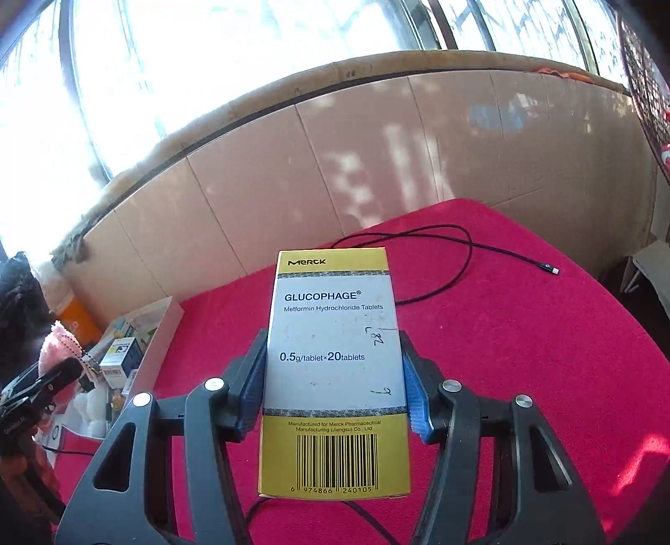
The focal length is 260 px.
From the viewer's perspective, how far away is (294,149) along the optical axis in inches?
15.08

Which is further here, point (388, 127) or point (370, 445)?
point (388, 127)

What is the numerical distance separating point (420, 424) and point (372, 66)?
51.1cm

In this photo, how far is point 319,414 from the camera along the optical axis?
86mm

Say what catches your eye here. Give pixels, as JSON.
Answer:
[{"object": "plush toy", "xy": [52, 342]}]

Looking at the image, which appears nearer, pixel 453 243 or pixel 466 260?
pixel 466 260

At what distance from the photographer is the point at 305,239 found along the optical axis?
466mm

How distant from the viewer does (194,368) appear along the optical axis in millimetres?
318

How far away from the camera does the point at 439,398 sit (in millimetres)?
74

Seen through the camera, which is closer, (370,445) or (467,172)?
(370,445)

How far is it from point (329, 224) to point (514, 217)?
0.455 m

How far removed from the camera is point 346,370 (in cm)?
9.7

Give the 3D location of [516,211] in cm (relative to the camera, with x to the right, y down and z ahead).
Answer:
(45.0, -15.4, 49.7)

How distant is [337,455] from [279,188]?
1.331 ft

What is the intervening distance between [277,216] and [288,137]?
0.138 m

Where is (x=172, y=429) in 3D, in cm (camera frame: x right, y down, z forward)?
(-5.2, 5.1, 6.1)

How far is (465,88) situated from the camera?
345mm

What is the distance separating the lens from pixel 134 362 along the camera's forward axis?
320 mm
